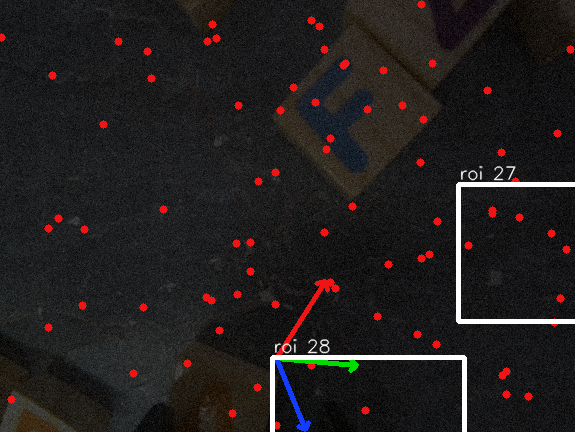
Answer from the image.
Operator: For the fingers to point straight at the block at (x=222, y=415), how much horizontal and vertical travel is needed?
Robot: 0.3 inches to the left, then 0.1 inches up
